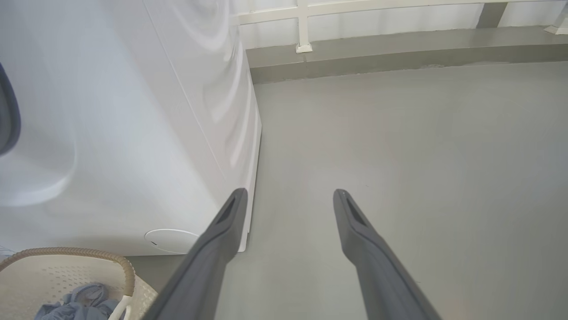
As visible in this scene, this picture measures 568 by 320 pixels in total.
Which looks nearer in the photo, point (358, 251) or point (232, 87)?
point (358, 251)

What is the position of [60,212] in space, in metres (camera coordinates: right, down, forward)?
(-0.327, 0.075, 0.303)

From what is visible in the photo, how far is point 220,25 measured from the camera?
1.148ft

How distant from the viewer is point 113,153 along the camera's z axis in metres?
0.22

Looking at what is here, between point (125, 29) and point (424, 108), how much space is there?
0.75 meters

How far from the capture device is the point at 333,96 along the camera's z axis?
2.520ft

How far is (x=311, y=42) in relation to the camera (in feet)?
3.13

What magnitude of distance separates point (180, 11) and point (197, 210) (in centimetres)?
23.9

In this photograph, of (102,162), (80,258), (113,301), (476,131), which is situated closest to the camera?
(102,162)

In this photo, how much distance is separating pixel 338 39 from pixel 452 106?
54.5cm

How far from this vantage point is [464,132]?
0.56m

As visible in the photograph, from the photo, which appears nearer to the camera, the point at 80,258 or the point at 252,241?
the point at 80,258

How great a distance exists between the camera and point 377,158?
54.5 cm

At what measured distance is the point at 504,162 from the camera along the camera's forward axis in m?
0.48

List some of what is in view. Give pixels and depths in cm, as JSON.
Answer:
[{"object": "round cover", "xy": [171, 240], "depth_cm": 36.4}]

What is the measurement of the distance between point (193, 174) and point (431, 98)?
759 mm

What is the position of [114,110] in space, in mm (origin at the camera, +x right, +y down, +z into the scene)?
(-146, -43, 184)

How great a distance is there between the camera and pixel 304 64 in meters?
0.84
